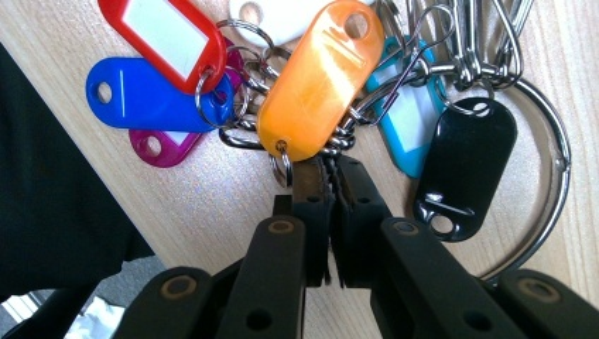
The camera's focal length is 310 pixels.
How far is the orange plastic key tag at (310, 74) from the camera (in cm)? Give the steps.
Real size: about 2.2 cm
Edge pixels: (288, 60), (352, 100)
Size in pixels = sqrt((352 - 288)^2 + (100 - 60)^2) = 75 px
Depth = focal length * real size / size in pixels = 310 * 2.2 / 75 = 9.1 cm
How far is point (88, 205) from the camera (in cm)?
15.5
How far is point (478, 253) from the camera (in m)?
0.118
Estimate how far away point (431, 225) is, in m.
0.112
